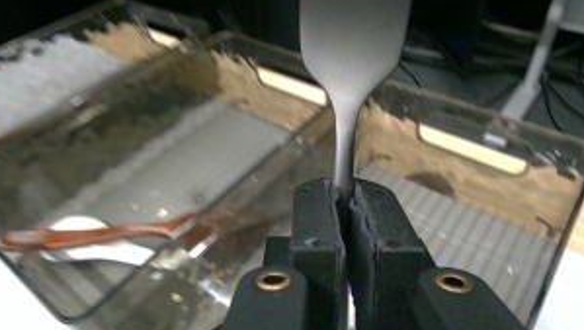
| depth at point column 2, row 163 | 0.31 meters |
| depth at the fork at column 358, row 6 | 0.08 meters |
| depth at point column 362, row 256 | 0.08 meters |
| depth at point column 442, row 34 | 1.57 meters |
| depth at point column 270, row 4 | 1.50 meters |
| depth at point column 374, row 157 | 0.37 meters |
